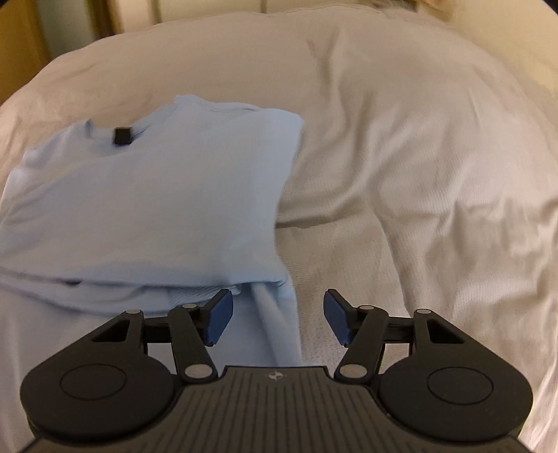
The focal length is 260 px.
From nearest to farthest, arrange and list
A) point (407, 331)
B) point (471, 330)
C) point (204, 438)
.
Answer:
1. point (204, 438)
2. point (407, 331)
3. point (471, 330)

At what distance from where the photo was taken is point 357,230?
8.68 inches

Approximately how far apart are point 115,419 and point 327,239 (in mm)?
198

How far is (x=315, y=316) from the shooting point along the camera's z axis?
17.7 cm

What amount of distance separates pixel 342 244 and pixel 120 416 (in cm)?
19.8

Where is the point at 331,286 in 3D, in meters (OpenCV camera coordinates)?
(0.042, 0.037, 0.190)

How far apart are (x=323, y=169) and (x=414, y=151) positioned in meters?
0.114

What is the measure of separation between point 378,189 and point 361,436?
24.0 centimetres

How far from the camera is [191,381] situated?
0.053m

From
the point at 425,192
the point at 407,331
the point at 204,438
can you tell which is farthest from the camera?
the point at 425,192

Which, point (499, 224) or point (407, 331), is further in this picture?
point (499, 224)

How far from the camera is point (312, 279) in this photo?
19.4 cm

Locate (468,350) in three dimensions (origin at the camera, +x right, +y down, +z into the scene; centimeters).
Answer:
(5.6, 3.3, 5.5)

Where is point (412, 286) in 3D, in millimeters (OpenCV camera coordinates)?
(111, 40, 189)

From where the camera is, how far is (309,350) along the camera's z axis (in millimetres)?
162

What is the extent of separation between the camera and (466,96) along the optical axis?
28.5 centimetres

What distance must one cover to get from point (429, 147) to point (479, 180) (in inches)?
3.01

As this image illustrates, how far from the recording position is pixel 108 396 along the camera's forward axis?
42 millimetres

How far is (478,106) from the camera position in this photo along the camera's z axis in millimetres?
278

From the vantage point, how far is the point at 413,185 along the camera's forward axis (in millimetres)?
243
